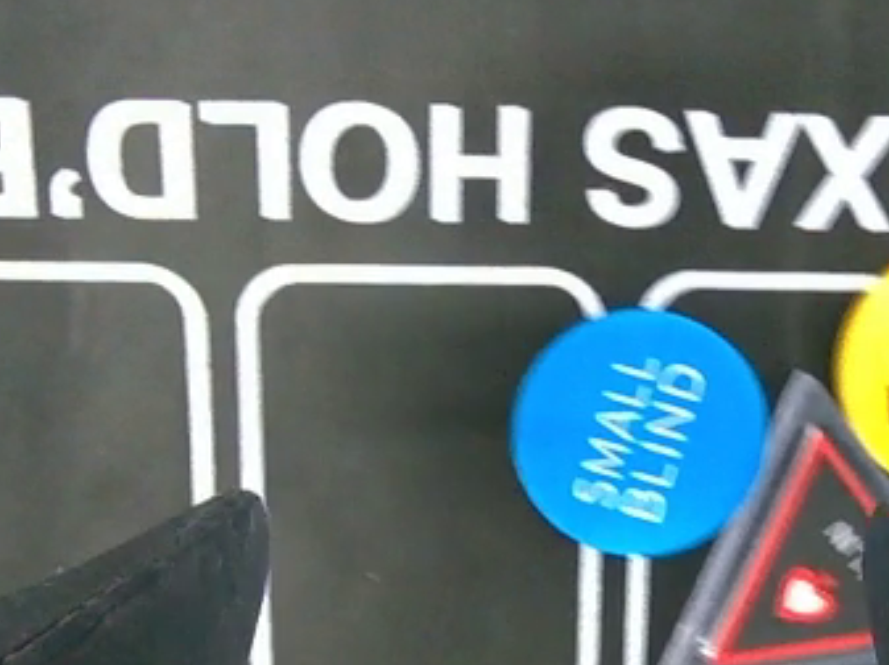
(1) Suppose two grippers wait at opposite side edges of the image. Which one, left or right, has the longer reach to the blue button at [639, 410]?
Solution: left
(2) If this photo were placed immediately to the right of another photo, would the blue button at [639, 410] be closer to the join than to this photo's outer edge?
Solution: no
